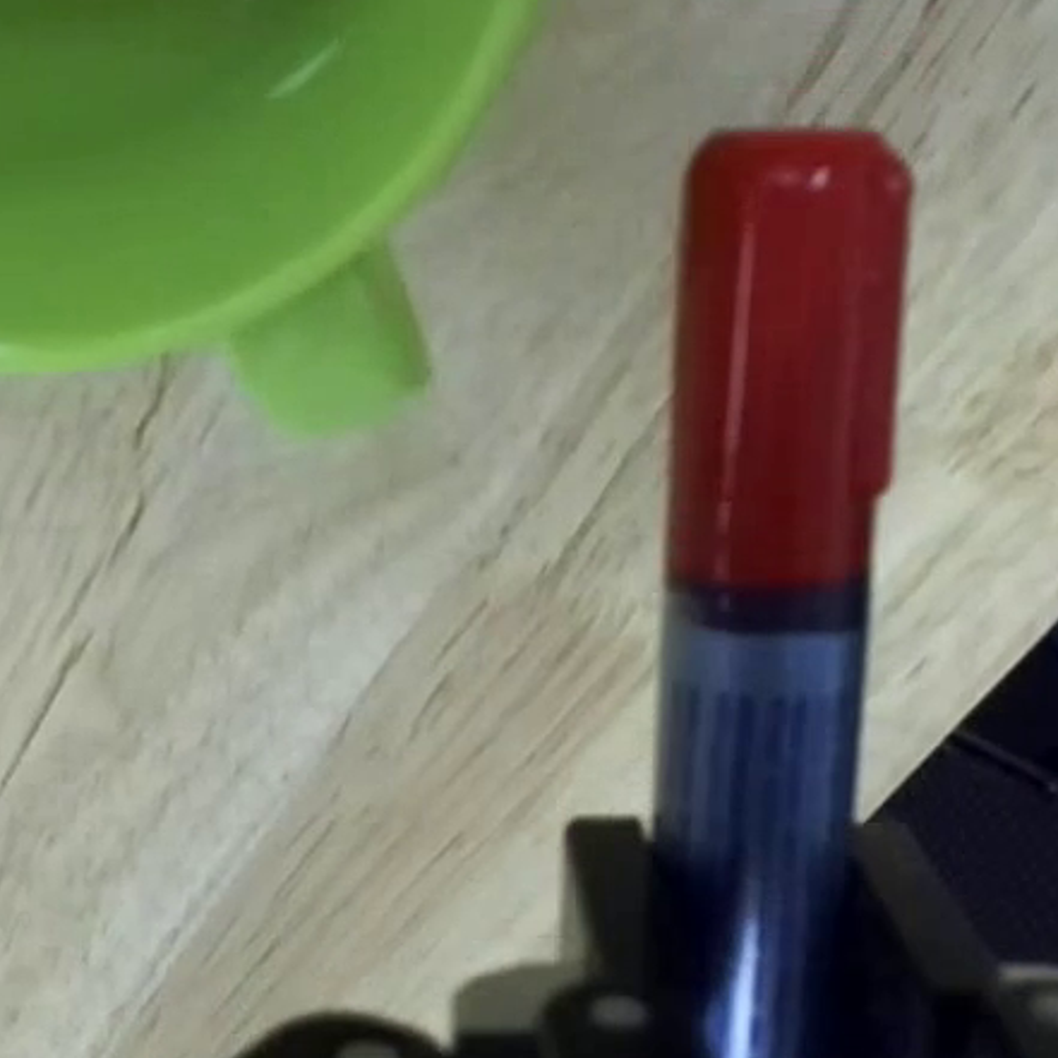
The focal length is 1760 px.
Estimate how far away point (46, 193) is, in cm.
16.8
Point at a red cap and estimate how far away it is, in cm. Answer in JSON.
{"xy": [800, 195], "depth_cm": 13.9}
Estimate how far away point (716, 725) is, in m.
0.151
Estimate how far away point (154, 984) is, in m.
0.364
